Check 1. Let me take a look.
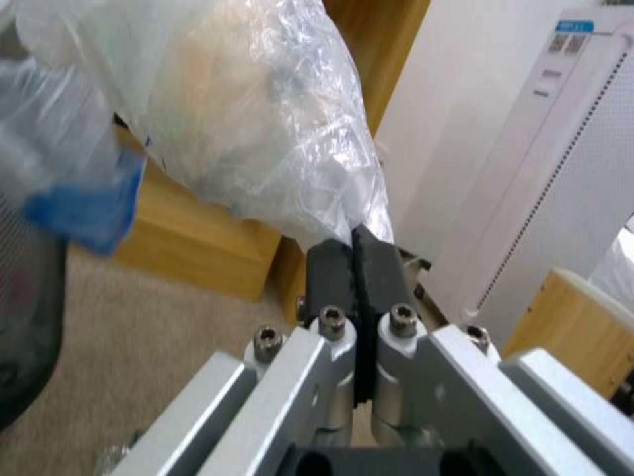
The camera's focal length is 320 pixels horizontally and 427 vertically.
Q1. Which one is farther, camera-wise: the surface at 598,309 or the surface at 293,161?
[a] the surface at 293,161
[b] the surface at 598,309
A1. [b] the surface at 598,309

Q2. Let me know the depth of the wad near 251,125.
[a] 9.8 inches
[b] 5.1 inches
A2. [b] 5.1 inches

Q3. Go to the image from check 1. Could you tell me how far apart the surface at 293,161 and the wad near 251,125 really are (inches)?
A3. 0.8 inches

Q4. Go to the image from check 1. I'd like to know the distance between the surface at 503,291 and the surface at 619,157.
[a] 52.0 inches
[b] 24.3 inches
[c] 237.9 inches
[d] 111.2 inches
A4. [b] 24.3 inches

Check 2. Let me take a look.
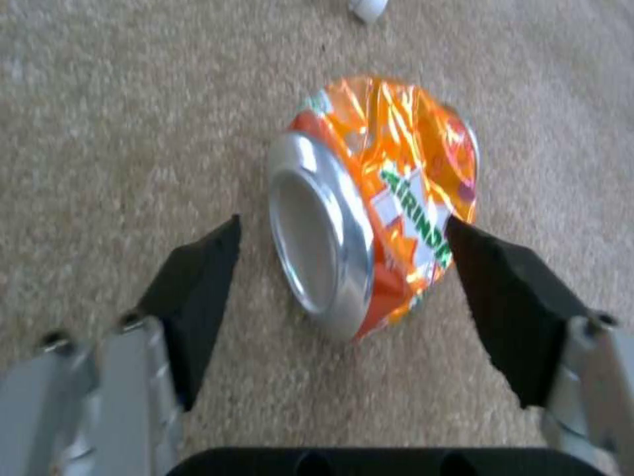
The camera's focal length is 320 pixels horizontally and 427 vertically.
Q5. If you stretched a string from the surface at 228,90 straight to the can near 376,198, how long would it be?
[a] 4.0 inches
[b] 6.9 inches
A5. [a] 4.0 inches

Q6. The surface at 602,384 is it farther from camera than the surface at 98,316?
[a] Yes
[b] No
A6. [b] No

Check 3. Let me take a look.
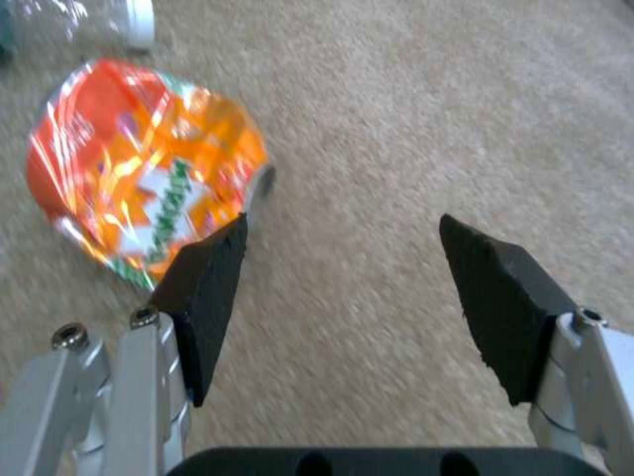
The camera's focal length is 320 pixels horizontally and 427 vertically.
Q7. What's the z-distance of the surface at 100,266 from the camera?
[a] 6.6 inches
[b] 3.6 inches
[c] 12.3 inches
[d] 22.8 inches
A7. [a] 6.6 inches

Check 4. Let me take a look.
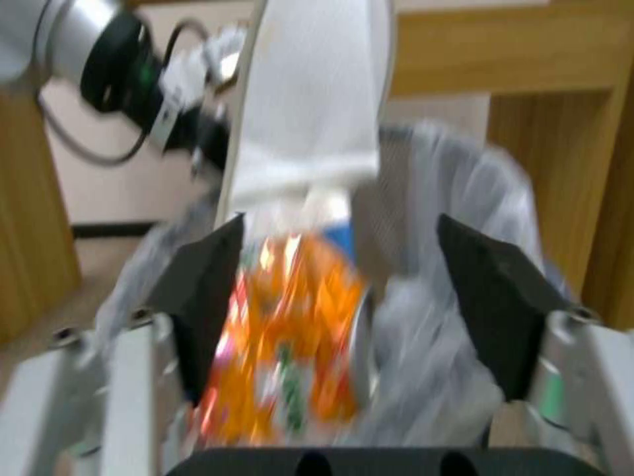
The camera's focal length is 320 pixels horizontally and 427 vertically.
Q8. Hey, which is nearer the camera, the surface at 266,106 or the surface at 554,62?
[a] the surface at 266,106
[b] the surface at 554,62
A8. [a] the surface at 266,106

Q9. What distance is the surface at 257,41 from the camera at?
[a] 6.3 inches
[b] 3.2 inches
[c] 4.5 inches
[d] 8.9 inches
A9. [d] 8.9 inches

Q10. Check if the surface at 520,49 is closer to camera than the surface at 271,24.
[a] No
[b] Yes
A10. [a] No

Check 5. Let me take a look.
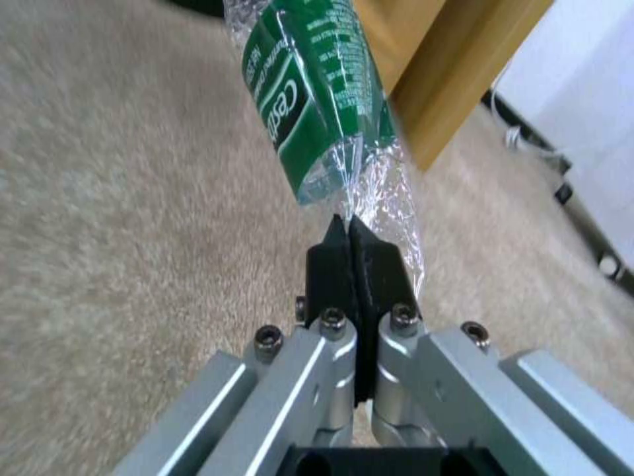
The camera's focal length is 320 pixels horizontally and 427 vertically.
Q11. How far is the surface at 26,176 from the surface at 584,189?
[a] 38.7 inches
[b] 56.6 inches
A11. [b] 56.6 inches

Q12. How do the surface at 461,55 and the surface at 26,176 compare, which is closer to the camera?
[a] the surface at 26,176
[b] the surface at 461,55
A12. [a] the surface at 26,176

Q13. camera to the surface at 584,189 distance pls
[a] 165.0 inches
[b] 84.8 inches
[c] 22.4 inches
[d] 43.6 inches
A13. [d] 43.6 inches

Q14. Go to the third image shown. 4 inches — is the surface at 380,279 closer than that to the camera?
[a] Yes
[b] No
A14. [b] No

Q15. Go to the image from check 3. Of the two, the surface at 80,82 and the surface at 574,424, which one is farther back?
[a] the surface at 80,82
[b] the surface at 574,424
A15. [a] the surface at 80,82

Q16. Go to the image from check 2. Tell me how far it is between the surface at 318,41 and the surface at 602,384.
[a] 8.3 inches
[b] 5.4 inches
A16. [a] 8.3 inches

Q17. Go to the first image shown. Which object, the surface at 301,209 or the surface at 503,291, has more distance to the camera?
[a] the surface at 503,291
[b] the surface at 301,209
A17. [a] the surface at 503,291

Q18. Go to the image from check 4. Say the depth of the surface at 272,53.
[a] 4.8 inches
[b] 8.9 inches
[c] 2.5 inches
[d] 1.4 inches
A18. [b] 8.9 inches

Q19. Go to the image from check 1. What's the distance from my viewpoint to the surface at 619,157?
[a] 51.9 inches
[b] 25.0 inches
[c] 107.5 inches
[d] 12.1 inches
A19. [a] 51.9 inches

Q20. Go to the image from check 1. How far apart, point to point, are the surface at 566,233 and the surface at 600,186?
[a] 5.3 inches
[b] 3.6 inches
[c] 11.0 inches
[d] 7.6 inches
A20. [d] 7.6 inches

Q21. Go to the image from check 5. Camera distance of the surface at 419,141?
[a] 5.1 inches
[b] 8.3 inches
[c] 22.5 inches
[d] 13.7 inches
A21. [c] 22.5 inches

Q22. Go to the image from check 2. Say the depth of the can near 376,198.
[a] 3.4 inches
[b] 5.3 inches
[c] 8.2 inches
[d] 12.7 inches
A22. [b] 5.3 inches

